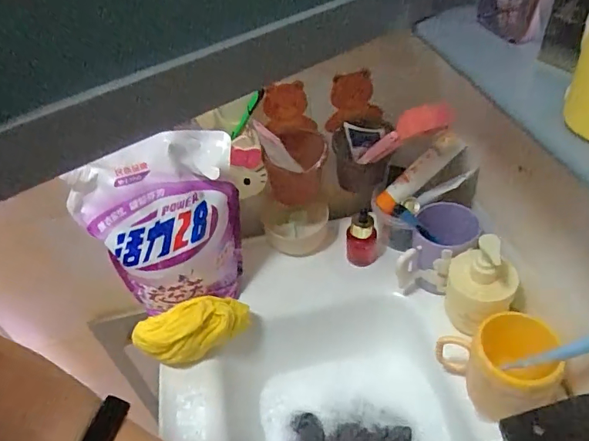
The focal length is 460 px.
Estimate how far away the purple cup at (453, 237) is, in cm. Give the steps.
Endpoints: (436, 202), (436, 293)
Actual size ≈ 12.9 cm
Apparent size = 293 − 202 = 91 px
Depth = focal length × actual size ÷ apparent size = 460 × 12.9 ÷ 91 = 65.2 cm
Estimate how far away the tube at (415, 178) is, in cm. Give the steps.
Endpoints: (379, 209), (459, 137)
Actual size ≈ 16.1 cm
Apparent size = √((459 − 379)² + (209 − 137)²) = 108 px
Depth = focal length × actual size ÷ apparent size = 460 × 16.1 ÷ 108 = 68.6 cm
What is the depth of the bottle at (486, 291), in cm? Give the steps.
Endpoints: (446, 314), (515, 267)
Actual size ≈ 10.1 cm
Apparent size = √((515 − 446)² + (314 − 267)²) = 83 px
Depth = focal length × actual size ÷ apparent size = 460 × 10.1 ÷ 83 = 56.0 cm
